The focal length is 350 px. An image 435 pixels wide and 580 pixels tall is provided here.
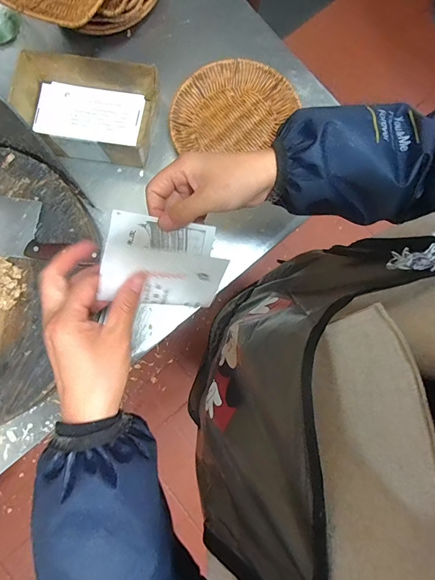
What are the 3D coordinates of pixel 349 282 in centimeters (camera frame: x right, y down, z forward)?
(10.7, -0.7, 29.9)

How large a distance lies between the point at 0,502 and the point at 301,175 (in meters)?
1.576

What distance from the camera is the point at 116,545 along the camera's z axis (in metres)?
0.235

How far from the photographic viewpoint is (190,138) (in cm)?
57.7

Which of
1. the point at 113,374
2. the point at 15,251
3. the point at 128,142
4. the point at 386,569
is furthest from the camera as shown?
the point at 128,142

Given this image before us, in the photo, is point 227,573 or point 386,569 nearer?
point 386,569

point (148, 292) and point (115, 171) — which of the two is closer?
point (148, 292)

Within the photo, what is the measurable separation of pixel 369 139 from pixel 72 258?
0.872ft

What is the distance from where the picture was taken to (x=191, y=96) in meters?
0.578

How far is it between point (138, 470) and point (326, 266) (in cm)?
23.3

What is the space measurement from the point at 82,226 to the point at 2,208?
0.413 feet

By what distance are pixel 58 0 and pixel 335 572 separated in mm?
711

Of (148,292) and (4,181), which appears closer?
(148,292)

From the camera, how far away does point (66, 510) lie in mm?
226

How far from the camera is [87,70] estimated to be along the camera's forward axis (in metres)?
0.540

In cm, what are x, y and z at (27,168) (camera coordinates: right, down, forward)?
(-29.7, -19.0, 51.8)

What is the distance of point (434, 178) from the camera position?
0.312 metres

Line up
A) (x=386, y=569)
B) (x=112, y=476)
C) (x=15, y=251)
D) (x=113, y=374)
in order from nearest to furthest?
(x=386, y=569) < (x=112, y=476) < (x=113, y=374) < (x=15, y=251)

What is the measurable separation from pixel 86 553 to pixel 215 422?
148 millimetres

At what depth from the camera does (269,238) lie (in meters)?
0.596

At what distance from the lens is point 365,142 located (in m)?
0.294

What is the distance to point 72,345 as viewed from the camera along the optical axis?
0.244 m

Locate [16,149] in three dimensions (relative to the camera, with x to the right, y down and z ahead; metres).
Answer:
(-0.316, -0.221, 0.516)
